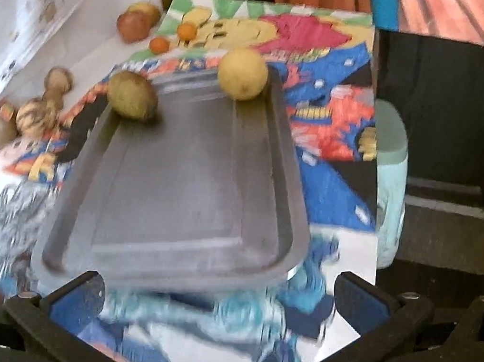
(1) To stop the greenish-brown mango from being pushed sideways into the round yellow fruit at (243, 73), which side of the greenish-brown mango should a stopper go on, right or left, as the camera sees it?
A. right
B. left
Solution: A
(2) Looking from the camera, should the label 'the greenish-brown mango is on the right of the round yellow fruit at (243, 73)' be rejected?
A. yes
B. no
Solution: A
